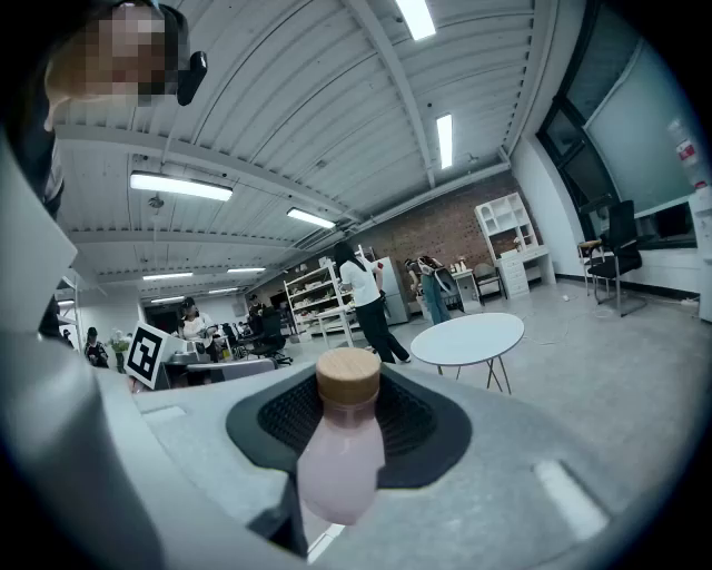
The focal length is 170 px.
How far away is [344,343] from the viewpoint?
3477 millimetres

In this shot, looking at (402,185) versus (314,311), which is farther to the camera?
(314,311)

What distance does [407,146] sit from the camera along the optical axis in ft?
7.178

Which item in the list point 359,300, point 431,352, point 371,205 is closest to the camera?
point 431,352

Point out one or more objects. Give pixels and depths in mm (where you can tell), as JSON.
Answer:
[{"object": "wooden cap", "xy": [347, 376]}, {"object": "round white table", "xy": [468, 338], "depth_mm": 627}, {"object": "small pale pink bottle", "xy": [340, 452]}]

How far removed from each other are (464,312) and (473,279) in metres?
0.644

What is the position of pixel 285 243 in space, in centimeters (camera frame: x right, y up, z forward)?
(-193.8, 108.5, 447.6)

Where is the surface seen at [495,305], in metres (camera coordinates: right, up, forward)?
(2.528, -0.424, 2.500)

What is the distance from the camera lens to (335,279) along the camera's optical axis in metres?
4.423

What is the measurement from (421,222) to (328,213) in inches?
86.35

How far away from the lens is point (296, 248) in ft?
15.397

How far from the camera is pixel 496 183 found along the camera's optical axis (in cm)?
279.3

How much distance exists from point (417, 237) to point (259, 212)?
11.383 ft

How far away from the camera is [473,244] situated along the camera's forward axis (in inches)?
127.29

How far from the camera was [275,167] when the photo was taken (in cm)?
196.6

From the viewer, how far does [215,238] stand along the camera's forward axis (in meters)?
2.898

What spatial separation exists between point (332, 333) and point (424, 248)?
3413mm

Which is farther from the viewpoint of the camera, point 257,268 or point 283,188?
point 257,268
